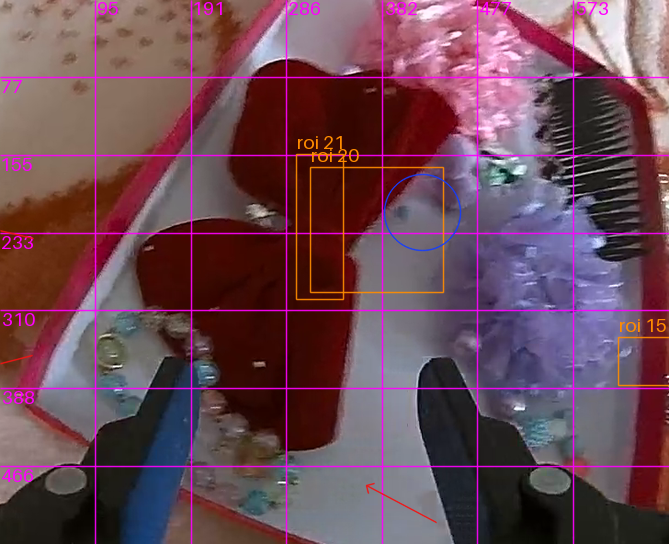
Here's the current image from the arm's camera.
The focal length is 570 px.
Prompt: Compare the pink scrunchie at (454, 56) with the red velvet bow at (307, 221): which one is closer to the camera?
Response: The red velvet bow, I think.

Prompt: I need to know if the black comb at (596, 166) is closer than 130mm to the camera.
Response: No.

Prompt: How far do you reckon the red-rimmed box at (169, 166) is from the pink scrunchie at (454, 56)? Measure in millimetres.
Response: Approximately 137mm.

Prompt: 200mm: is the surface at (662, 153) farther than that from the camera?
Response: Yes.

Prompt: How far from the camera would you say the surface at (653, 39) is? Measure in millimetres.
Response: Somewhere near 400mm.

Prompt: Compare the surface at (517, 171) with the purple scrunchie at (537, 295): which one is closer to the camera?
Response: I'd say the purple scrunchie at (537, 295).

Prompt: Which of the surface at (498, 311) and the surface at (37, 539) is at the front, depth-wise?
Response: Pretty sure it's the surface at (37, 539).

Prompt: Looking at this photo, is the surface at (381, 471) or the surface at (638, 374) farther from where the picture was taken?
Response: I think the surface at (638, 374).

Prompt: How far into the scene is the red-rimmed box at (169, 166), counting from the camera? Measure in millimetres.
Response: Approximately 186mm.

